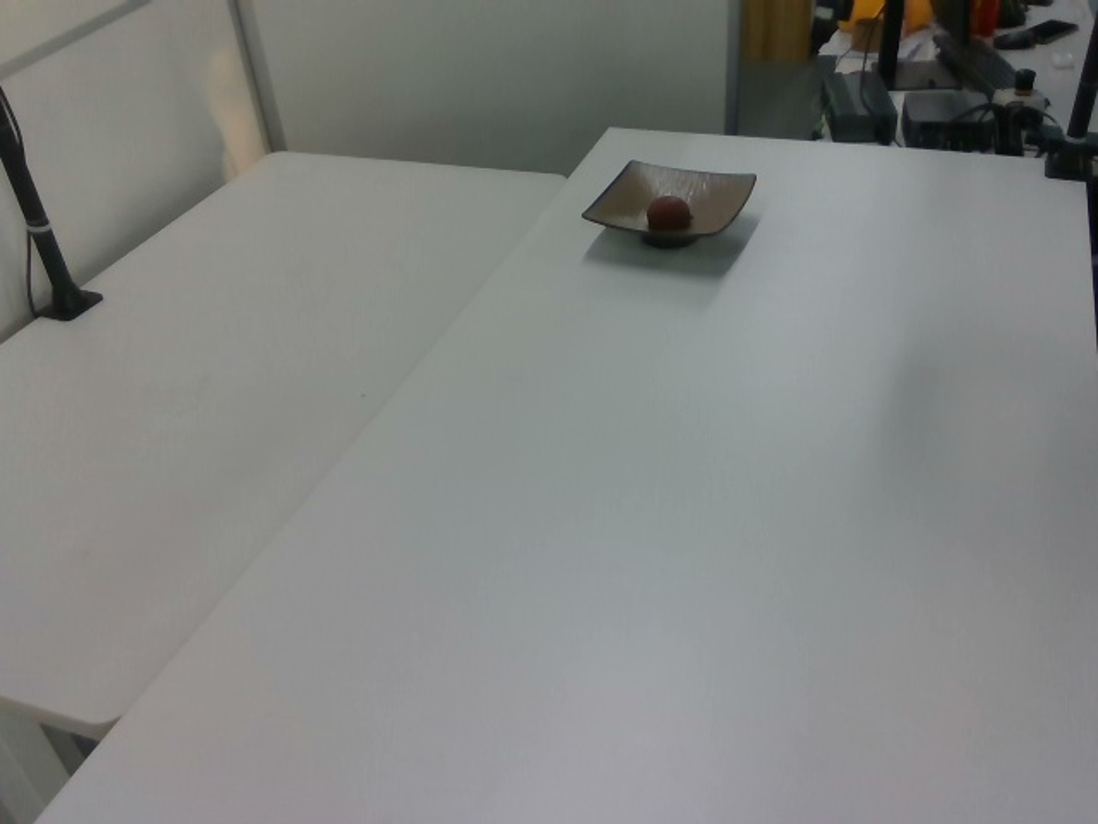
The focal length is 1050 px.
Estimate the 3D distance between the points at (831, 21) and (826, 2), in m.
0.032
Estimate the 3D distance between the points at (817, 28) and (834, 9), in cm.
2.4
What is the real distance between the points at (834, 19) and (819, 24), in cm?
1.6
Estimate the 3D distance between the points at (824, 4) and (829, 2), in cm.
1.0
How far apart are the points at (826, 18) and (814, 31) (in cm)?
1.8
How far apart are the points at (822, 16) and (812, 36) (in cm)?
2.5
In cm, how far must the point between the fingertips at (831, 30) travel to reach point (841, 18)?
4.4
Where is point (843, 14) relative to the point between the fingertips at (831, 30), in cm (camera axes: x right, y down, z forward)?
2.1, -2.7, 2.8
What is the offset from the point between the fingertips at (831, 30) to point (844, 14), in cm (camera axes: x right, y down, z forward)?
2.2, -2.7, 2.7
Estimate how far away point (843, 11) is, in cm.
114.7
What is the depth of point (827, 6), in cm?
105.2
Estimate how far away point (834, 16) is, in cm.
106.5
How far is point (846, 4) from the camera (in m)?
1.142
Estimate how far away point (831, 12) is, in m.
1.058
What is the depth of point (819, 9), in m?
1.062
